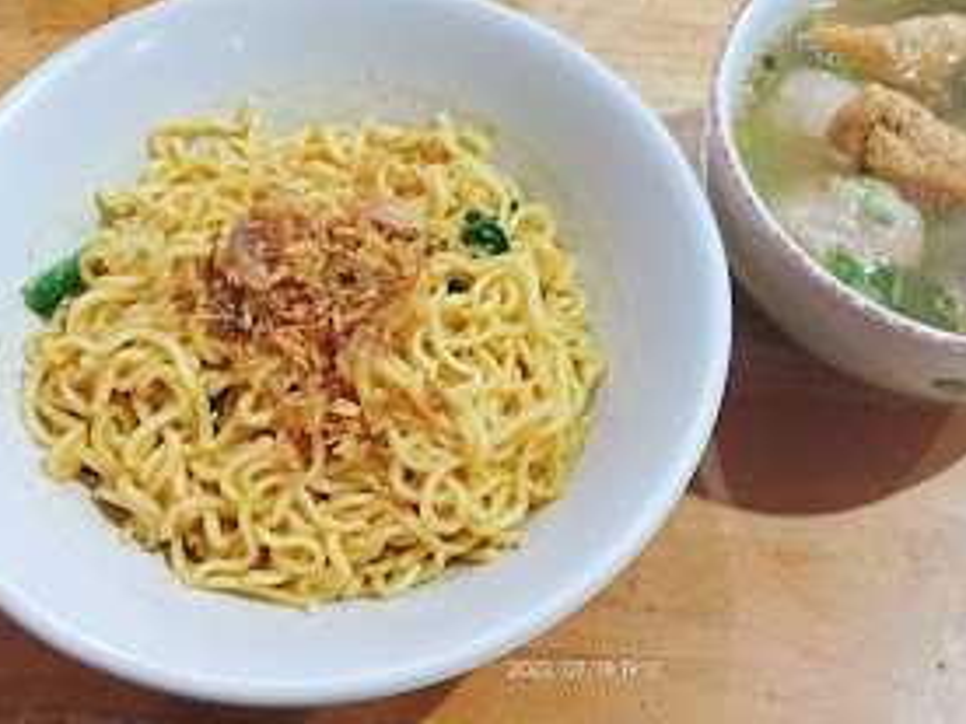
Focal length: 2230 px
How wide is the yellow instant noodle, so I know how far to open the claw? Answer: Approx. 129 mm.
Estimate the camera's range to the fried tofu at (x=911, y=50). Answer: Approx. 551 mm.
